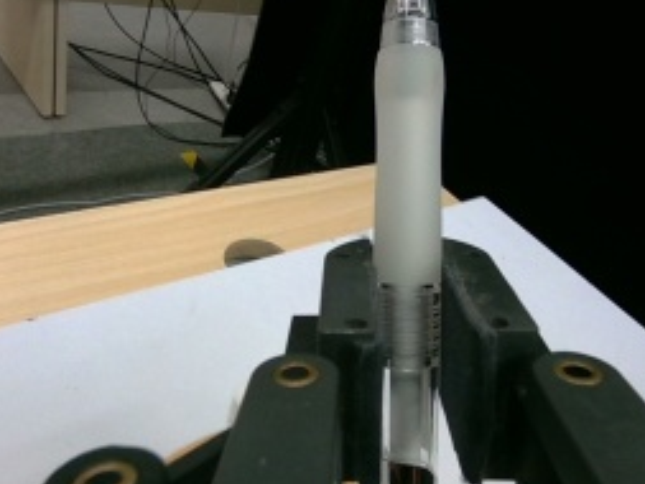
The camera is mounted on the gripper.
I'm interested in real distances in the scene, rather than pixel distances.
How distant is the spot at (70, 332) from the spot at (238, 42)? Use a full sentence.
Taking depth into account, the spot at (238, 42) and the spot at (70, 332) are 207.2 cm apart.
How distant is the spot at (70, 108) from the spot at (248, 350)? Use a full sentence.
Taking depth into account, the spot at (248, 350) and the spot at (70, 108) are 158.0 cm apart.
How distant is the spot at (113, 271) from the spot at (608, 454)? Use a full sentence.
Taking depth into account, the spot at (608, 454) and the spot at (113, 271) are 33.4 cm apart.
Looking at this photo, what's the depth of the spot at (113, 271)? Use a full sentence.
The picture puts the spot at (113, 271) at a depth of 34.9 cm.
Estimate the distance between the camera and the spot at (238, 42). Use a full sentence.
In this image, the depth of the spot at (238, 42) is roughly 217.5 cm.
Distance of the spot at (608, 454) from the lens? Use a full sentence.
The spot at (608, 454) lies at roughly 5.5 cm from the camera.
